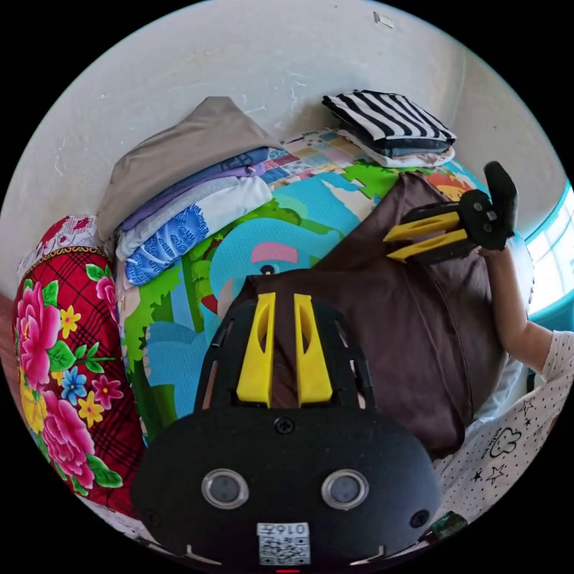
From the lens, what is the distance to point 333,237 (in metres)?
0.33

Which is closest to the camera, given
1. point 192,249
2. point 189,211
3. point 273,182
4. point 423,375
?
point 423,375

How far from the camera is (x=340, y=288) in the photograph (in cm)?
27.3

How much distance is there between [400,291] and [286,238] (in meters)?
0.25

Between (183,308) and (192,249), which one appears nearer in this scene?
(183,308)

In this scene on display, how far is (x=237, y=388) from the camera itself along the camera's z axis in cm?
6.2

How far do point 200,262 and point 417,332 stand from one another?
460mm

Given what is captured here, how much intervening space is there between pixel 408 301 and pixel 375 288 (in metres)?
0.07

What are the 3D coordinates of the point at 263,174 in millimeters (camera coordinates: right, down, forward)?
(-78, -369, 451)

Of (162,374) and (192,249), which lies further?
(192,249)

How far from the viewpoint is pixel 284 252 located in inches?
13.09

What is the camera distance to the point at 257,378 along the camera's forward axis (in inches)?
2.62

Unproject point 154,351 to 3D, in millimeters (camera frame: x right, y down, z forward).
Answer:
(-291, 129, 282)

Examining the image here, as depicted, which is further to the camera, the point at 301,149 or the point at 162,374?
the point at 301,149

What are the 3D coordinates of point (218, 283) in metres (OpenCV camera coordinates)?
(-0.143, -0.018, 0.324)

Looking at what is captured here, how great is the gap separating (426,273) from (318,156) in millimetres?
498

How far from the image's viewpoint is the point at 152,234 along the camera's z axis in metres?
0.29

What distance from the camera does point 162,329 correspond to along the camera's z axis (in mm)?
300

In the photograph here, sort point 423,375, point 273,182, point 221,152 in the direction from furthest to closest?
point 273,182
point 221,152
point 423,375

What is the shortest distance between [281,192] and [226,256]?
0.23 m

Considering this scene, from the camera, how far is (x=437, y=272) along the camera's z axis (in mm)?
259

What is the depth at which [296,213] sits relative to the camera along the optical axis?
36.6 centimetres

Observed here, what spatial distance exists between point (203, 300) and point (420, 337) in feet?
1.35
